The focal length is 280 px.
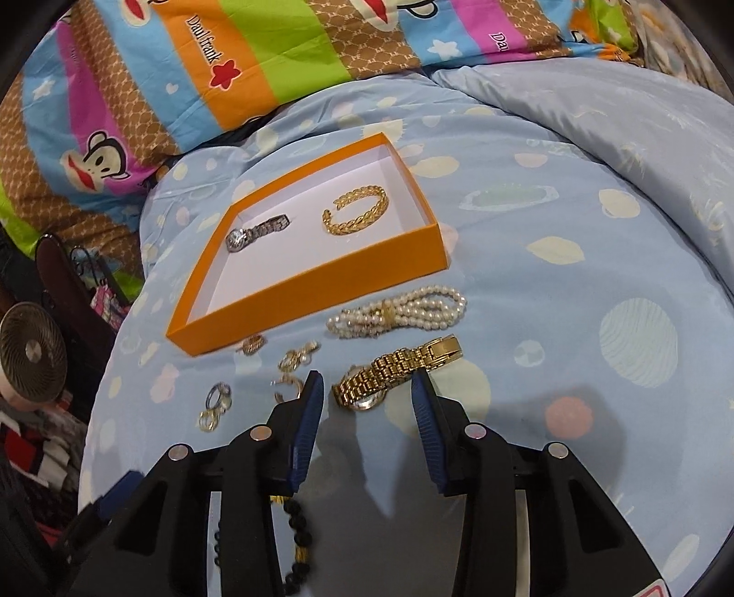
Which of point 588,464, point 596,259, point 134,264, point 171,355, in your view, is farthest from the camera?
point 134,264

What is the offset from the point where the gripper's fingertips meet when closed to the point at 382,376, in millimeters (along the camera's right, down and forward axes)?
(5, -6, -3)

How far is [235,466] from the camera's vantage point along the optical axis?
6.0cm

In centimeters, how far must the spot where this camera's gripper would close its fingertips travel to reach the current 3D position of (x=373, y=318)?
3.4

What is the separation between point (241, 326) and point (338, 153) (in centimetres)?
21.9

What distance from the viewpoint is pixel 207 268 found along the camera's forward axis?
0.247 m

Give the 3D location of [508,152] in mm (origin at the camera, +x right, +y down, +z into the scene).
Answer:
(129, -145, 211)

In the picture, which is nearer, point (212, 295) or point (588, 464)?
point (588, 464)

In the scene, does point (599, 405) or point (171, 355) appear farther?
point (171, 355)

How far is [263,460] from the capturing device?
6.8 centimetres

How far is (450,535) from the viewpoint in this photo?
78mm

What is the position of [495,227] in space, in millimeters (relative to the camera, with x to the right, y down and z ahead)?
(79, -51, 161)

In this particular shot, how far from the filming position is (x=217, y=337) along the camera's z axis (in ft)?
0.590

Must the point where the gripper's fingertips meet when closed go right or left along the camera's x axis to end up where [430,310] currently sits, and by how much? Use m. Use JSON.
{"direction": "right", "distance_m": 0.030}

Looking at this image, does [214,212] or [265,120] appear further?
[265,120]

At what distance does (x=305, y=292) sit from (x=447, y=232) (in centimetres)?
9.7

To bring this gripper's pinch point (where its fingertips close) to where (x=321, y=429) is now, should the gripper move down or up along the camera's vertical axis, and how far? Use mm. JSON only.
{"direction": "down", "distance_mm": 21}

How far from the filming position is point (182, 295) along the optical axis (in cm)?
20.7

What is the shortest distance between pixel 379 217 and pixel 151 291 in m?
0.374

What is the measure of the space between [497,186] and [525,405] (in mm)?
163

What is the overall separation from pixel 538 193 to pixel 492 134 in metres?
0.131

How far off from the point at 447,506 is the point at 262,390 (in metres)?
0.117

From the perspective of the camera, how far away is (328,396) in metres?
0.136

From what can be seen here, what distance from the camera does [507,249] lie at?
0.147 meters

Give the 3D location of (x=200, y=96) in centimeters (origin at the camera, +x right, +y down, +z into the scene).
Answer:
(-34.5, -43.5, 38.0)

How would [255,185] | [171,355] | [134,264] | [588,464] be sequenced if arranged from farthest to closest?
[134,264], [255,185], [171,355], [588,464]

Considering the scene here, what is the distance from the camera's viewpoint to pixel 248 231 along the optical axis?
27.5 centimetres
